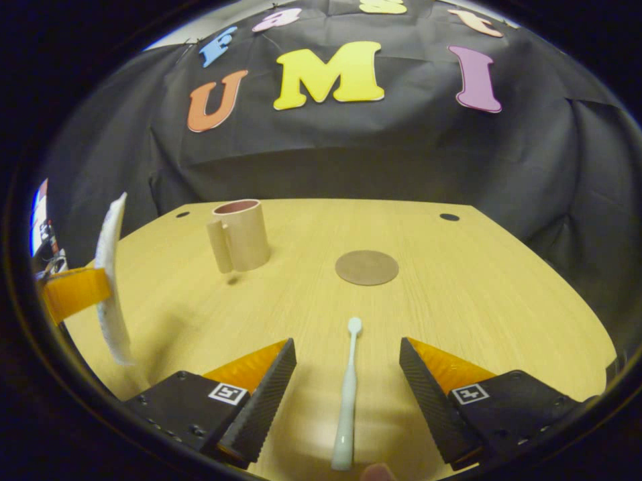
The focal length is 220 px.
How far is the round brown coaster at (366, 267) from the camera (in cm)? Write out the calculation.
Physical size ≈ 9.3 cm
Edge pixels: (335, 268), (398, 268)
Size in pixels = 398 − 335 = 63 px
Distance from the camera = focal length × physical size ÷ size in pixels = 220 × 9.3 ÷ 63 = 32.5 cm
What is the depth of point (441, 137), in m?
0.51
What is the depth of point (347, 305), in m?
0.24
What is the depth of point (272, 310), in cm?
22.5
